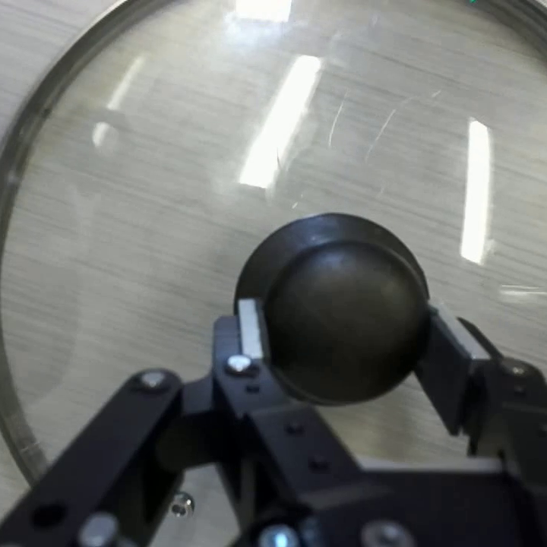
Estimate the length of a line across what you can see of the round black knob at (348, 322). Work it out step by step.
Actual size ~ 5.7 cm
Endpoints: (296, 221), (384, 392)
Size in pixels = sqrt((384 - 296)**2 + (392 - 221)**2) = 192 px
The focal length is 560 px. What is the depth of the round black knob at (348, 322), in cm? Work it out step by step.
Depth = focal length * actual size / size in pixels = 560 * 5.7 / 192 = 16.6 cm
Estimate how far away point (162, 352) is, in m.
0.214
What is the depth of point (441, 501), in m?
0.089
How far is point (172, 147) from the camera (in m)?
0.210
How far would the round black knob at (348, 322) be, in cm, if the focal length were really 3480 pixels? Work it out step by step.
Depth = focal length * actual size / size in pixels = 3480 * 5.7 / 192 = 103.3 cm
